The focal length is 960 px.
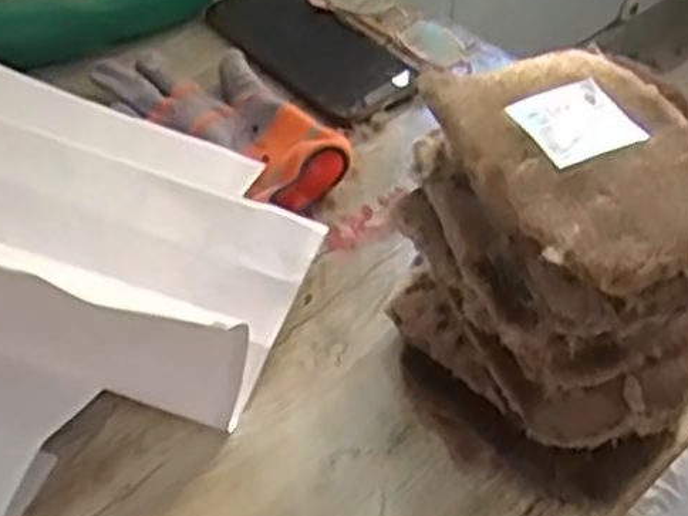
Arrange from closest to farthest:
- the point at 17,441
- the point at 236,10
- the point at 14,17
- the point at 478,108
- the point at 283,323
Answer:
1. the point at 478,108
2. the point at 17,441
3. the point at 283,323
4. the point at 14,17
5. the point at 236,10

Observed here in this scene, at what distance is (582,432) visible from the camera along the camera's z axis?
40.2 cm

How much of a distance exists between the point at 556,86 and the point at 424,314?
5.18 inches

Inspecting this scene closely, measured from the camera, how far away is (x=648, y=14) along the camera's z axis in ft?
5.323

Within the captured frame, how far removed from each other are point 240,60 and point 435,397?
29.5cm

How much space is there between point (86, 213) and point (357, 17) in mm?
280

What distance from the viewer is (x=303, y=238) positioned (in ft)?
1.740

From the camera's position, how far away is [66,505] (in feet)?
1.453

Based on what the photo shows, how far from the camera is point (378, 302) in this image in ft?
1.730

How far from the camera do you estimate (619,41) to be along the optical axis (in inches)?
63.67

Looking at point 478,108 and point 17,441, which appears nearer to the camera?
point 478,108

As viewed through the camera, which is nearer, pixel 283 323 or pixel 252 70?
pixel 283 323

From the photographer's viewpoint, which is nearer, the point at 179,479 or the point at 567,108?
the point at 567,108

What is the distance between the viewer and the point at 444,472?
1.498 ft

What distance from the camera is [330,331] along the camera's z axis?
0.518 metres

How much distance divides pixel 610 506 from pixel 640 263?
0.142 metres

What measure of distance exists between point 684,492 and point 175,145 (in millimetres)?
480

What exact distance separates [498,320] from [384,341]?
0.428 feet

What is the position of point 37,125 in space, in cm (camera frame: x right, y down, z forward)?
(-18.2, -7.8, 58.5)

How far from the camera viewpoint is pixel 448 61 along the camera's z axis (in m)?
0.679

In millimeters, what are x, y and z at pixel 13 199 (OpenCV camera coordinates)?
(-176, -31, 526)

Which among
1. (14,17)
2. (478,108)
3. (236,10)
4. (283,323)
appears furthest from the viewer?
(236,10)

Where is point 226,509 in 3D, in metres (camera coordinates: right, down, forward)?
(-0.054, 0.115, 0.441)
